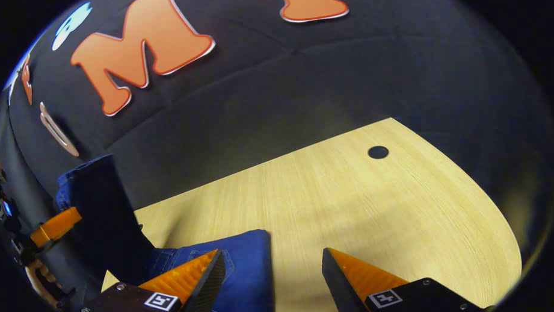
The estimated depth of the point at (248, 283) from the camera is 24.1 centimeters.
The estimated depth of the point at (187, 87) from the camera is 40.0 centimeters.
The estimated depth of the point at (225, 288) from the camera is 24.0 centimeters.
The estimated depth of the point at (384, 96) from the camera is 47.6 centimeters.
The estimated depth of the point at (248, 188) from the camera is 52.9 centimeters.
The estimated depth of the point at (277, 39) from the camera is 35.6 centimeters.
